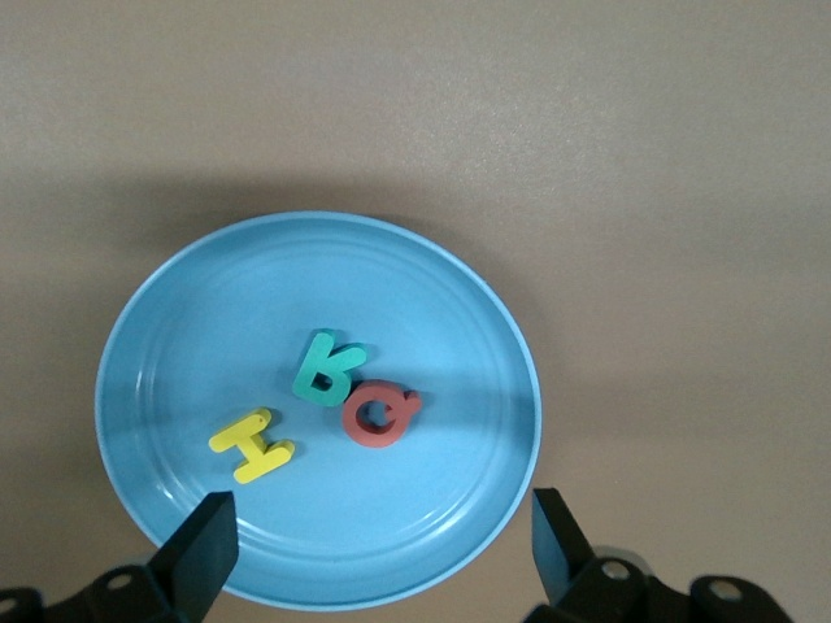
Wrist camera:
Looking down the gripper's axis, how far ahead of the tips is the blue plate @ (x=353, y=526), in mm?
89 millimetres

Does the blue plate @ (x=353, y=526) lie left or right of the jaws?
Left

